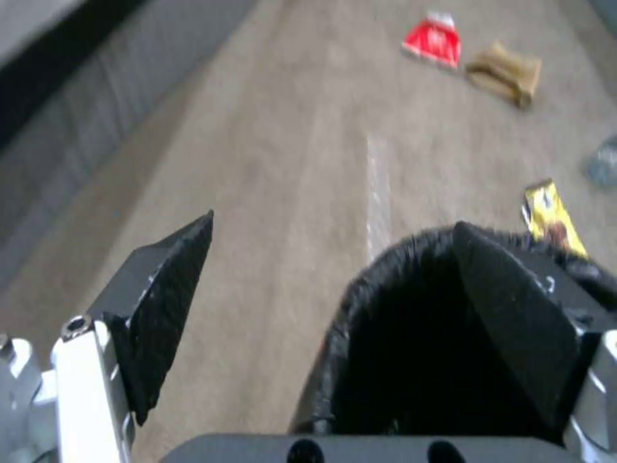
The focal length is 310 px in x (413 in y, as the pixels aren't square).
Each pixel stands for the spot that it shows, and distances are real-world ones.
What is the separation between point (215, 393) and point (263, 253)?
0.194 m

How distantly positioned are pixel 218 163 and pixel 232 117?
0.123 metres

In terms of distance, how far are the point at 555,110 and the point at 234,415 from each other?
0.935 m

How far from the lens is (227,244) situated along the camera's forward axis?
1.860 ft

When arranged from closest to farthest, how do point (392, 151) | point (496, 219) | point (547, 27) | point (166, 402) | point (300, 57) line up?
point (166, 402) → point (496, 219) → point (392, 151) → point (300, 57) → point (547, 27)

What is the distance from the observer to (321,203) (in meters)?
0.624

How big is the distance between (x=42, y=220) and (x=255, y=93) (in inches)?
19.34

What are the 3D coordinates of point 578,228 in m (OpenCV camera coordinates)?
(0.534, -0.004, 0.614)

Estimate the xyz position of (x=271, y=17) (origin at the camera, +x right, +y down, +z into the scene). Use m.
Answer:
(-0.121, -0.521, 1.016)

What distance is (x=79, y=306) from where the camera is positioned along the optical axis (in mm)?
487

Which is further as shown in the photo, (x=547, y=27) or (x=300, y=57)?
(x=547, y=27)

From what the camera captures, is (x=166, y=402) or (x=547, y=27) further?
(x=547, y=27)

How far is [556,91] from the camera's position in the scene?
853 mm

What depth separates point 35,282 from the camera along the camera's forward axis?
1.646ft

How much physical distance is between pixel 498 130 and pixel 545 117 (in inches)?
5.84

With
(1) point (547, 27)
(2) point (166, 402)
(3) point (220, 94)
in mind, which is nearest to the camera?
(2) point (166, 402)

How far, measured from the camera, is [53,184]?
1.811ft

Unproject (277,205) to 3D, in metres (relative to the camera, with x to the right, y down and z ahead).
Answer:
(-0.060, -0.038, 0.619)

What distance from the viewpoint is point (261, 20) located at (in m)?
1.004

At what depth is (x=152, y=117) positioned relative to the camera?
74.4cm

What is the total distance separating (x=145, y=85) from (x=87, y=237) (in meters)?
0.302

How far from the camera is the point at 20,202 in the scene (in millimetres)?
499

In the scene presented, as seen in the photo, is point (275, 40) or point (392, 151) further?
point (275, 40)
